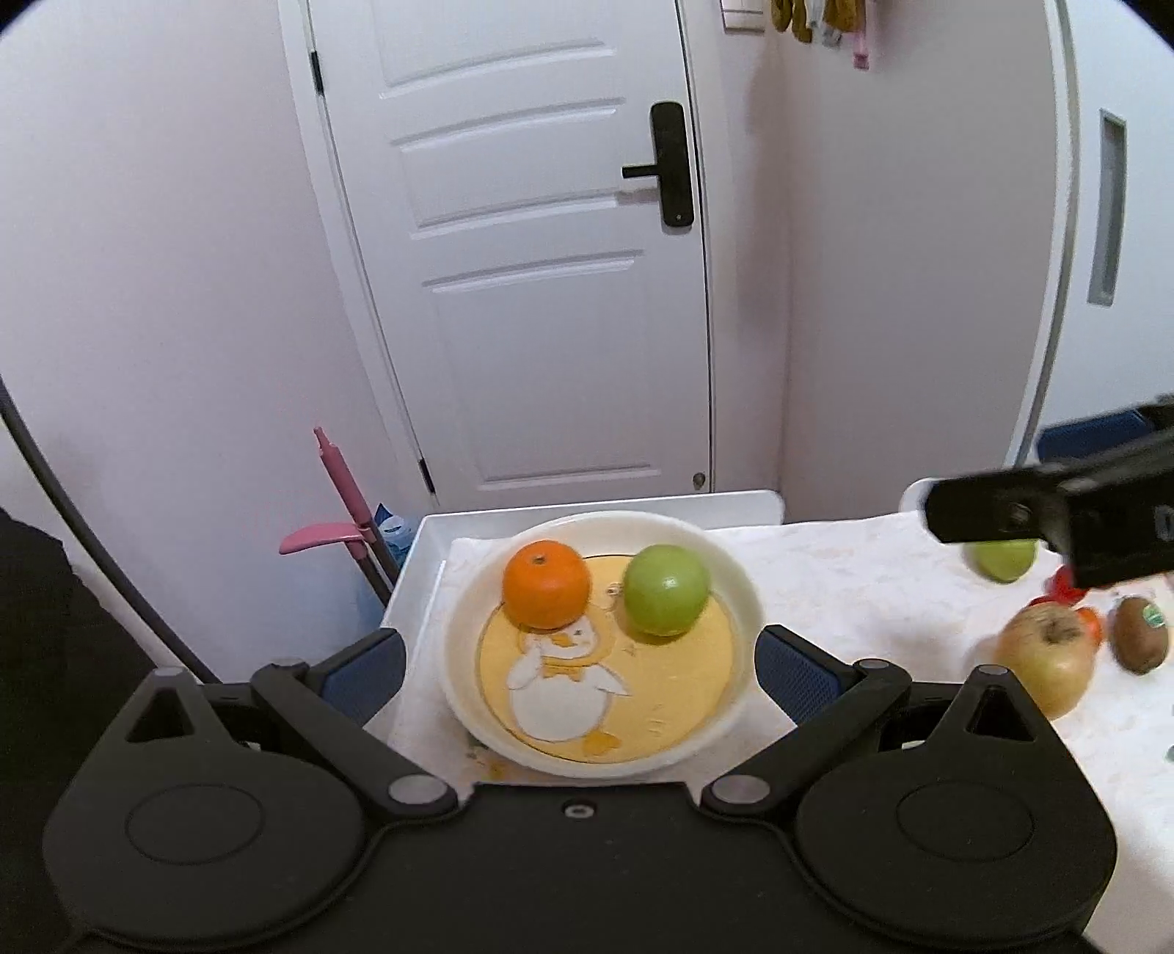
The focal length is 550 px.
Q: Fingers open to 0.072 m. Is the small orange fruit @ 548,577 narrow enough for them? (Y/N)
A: Y.
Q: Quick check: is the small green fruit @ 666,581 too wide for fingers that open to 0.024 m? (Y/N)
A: Y.
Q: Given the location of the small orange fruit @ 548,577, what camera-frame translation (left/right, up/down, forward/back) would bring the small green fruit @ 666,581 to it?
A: Left 0.069 m; up 0.000 m; forward 0.018 m.
